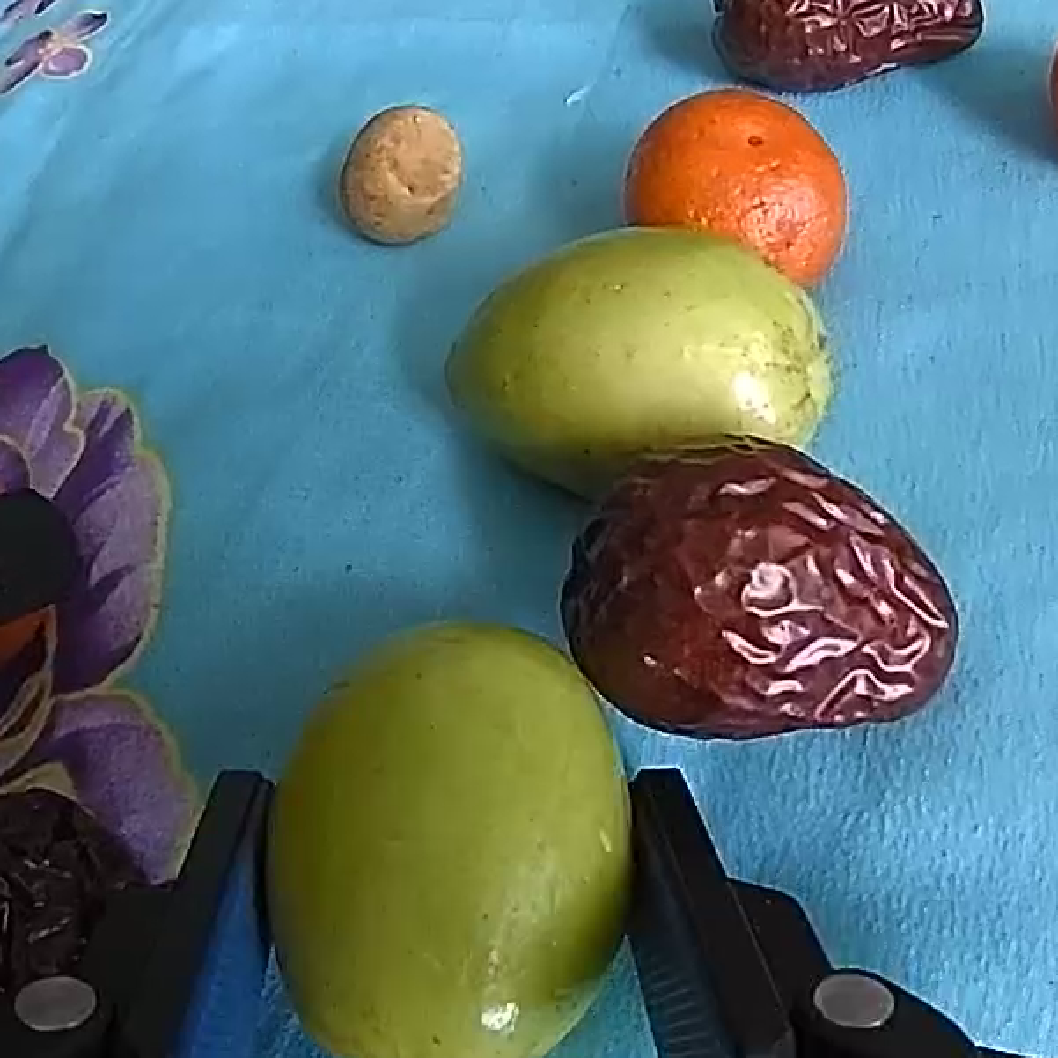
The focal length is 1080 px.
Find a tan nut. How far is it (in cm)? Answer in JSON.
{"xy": [400, 173], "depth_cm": 19.2}
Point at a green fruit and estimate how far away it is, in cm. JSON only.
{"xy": [444, 842], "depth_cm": 9.7}
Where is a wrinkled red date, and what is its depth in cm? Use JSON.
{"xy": [757, 588], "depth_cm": 11.0}
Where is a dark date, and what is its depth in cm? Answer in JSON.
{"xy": [14, 898], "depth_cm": 11.4}
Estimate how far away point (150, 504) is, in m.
0.176
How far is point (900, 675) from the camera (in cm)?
11.2
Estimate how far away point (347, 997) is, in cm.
9.5
